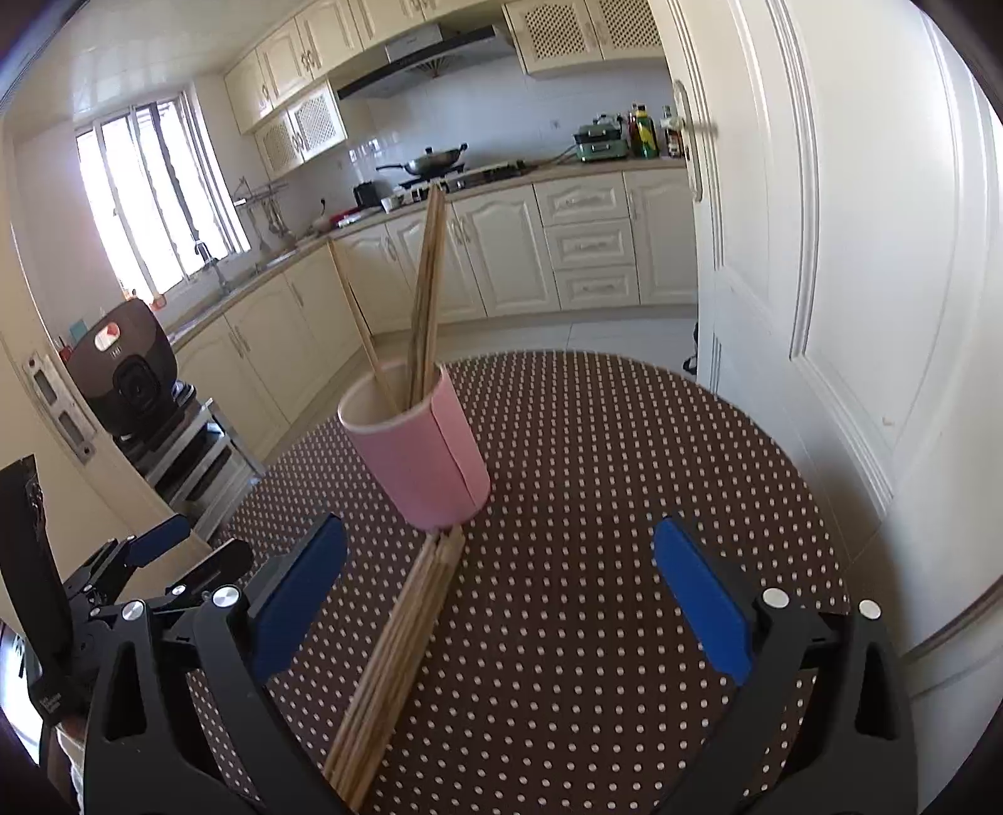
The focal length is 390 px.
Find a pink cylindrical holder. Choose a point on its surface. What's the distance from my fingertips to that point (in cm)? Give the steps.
Where the fingertips would meet: pixel (504, 515), depth ≈ 12.9 cm
Pink cylindrical holder: pixel (423, 454), depth ≈ 23.9 cm
Ahead = object depth - fingertip depth = 23.9 - 12.9 = 11.0 cm
Right of the fingertips ≈ -5.0 cm
Down from the fingertips ≈ -0.8 cm
Total distance = √(ahead² + right² + down²) = √(11.0² + (-5.0)² + (-0.8)²) = 12.1 cm
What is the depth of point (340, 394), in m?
1.949
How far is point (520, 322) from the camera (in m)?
1.984
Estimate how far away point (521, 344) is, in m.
1.847
